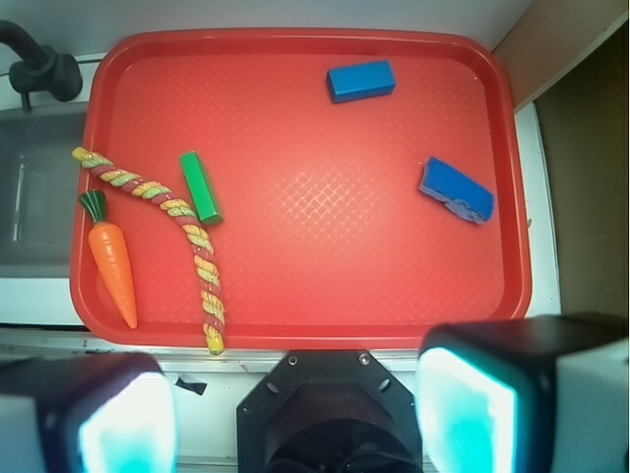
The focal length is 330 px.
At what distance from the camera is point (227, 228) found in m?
0.326

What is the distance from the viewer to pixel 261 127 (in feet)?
1.104

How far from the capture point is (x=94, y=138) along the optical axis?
32.0 cm

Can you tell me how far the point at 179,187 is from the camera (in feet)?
1.077

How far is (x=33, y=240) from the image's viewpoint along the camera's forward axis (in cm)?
32.7

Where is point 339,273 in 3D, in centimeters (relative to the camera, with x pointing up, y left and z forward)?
(-3.2, -4.0, 32.3)

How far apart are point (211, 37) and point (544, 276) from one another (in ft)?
1.438

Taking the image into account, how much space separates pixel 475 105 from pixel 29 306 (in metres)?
0.524

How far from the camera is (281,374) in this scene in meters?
0.288

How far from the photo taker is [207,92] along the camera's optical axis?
1.116ft

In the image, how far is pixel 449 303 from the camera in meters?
0.320

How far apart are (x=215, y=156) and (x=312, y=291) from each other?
170mm

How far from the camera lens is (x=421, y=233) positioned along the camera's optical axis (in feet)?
1.079

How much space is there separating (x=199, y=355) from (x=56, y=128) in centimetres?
29.3

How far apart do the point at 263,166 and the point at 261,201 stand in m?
0.037

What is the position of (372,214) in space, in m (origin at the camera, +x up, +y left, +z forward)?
(0.027, -0.074, 0.330)

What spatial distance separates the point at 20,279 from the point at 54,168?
12.4 cm

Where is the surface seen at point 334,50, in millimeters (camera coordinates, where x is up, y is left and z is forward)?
(209, -38, 348)
